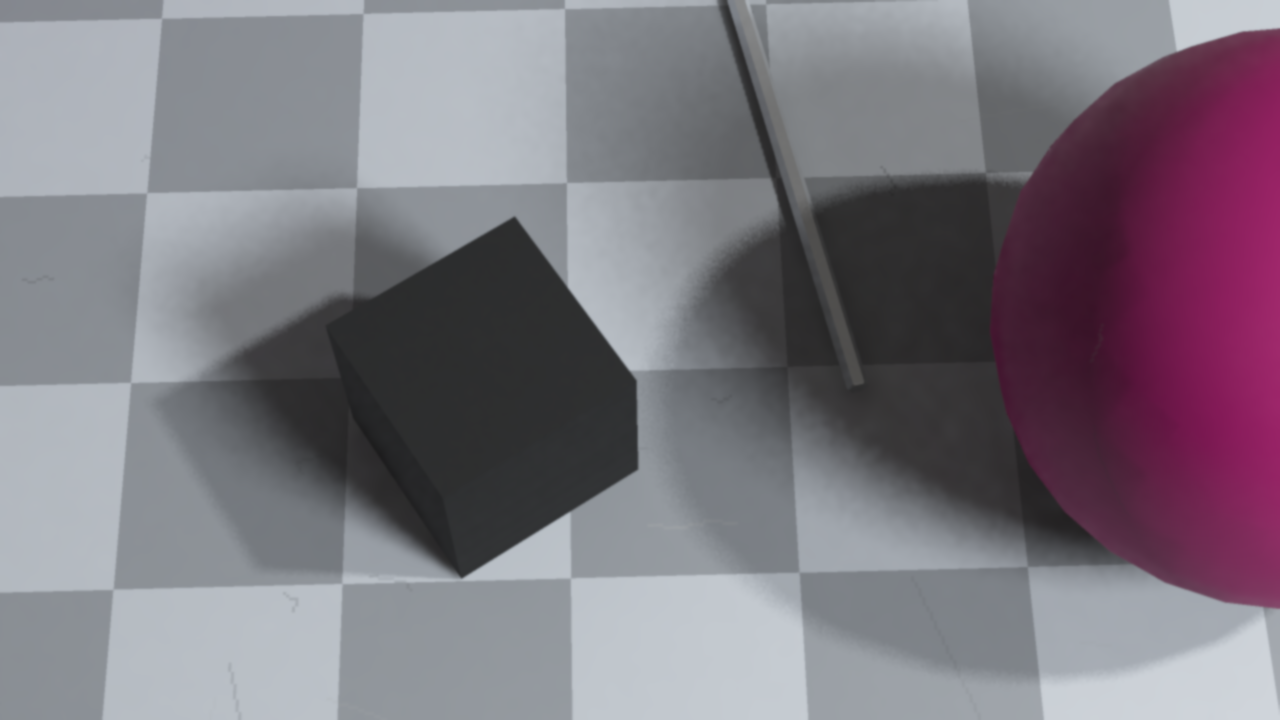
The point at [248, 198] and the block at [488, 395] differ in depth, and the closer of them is the block at [488, 395].
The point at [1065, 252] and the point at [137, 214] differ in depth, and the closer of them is the point at [1065, 252].
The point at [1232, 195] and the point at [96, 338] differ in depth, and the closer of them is the point at [1232, 195].
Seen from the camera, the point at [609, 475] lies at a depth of 31.0 centimeters.
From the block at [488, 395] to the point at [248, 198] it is 6.8 centimeters.
